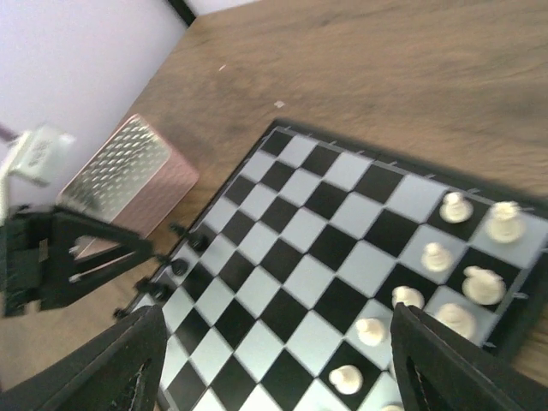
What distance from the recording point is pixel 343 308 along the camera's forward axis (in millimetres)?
230

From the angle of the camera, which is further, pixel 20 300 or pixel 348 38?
pixel 348 38

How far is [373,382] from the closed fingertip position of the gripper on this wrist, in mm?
139

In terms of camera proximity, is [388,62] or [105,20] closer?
[388,62]

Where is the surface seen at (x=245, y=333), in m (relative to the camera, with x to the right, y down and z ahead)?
(-0.021, 0.100, 0.260)

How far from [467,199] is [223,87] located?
1.273ft

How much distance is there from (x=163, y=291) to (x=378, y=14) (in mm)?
399

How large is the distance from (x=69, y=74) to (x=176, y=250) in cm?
49.3

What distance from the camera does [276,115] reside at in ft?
1.322

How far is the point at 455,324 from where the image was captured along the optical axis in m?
0.182

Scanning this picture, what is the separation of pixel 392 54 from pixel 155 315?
0.364m

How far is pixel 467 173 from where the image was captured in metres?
0.250

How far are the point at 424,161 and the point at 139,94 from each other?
0.653 m

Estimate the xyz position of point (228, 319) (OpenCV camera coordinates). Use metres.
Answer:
(-0.036, 0.094, 0.274)

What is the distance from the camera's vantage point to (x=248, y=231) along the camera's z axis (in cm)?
31.0

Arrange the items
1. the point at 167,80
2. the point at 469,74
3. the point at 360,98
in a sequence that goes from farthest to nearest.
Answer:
the point at 167,80
the point at 360,98
the point at 469,74

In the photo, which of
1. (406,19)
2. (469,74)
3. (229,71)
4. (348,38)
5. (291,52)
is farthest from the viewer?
(229,71)

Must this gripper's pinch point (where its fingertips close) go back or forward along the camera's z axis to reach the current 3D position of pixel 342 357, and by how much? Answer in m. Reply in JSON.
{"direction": "forward", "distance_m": 0.119}

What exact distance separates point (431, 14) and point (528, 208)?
0.254 meters

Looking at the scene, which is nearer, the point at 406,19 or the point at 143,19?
the point at 406,19

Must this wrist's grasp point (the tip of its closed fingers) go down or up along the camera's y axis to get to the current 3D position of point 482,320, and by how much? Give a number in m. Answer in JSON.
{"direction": "down", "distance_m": 0.031}

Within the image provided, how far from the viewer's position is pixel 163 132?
0.532 meters

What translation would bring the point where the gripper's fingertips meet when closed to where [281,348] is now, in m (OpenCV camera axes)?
(0.005, 0.069, 0.144)

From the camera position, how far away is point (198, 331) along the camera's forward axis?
0.284 metres

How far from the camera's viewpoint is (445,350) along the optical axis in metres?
0.066

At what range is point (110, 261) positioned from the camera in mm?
301

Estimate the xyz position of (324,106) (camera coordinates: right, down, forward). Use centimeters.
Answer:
(5.8, -10.9, 36.8)
